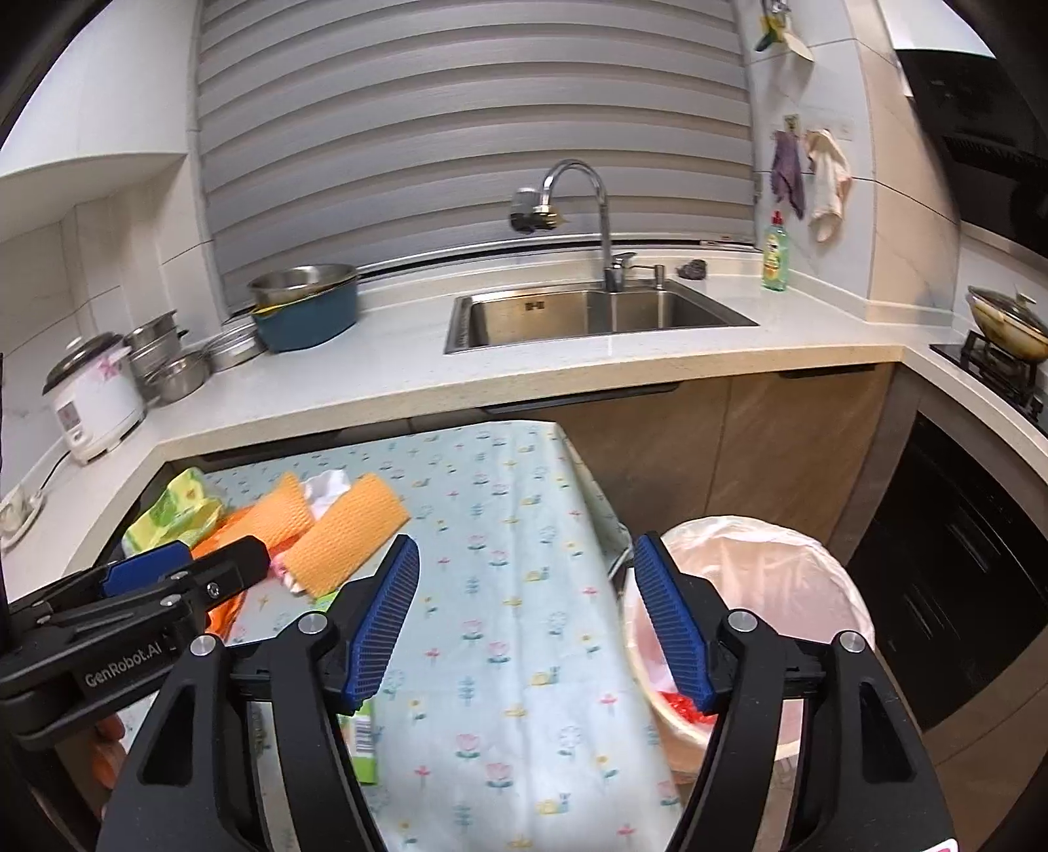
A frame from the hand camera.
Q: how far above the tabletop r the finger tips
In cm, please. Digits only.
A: 18.1
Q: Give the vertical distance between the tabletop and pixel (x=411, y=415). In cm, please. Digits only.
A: 2.9
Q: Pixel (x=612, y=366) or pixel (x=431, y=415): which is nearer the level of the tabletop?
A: pixel (x=431, y=415)
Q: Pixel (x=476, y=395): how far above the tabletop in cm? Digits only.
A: 4.4
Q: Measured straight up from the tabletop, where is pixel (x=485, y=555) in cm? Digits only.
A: 0.0
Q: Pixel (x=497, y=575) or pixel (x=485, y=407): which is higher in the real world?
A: pixel (x=485, y=407)
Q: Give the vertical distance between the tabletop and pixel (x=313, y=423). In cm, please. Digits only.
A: 4.5
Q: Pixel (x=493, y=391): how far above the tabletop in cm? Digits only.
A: 4.6
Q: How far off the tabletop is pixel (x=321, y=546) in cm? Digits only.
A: 3.8
